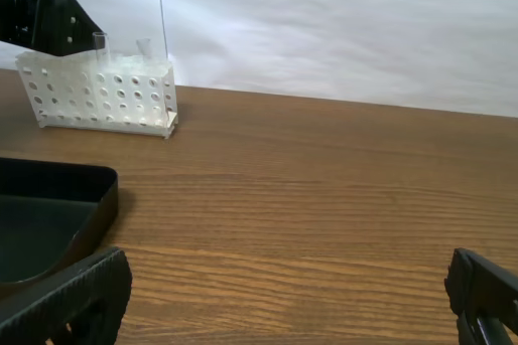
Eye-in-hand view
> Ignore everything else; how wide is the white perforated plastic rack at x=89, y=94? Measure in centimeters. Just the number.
9.5
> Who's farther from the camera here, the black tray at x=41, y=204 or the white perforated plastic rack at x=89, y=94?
white perforated plastic rack
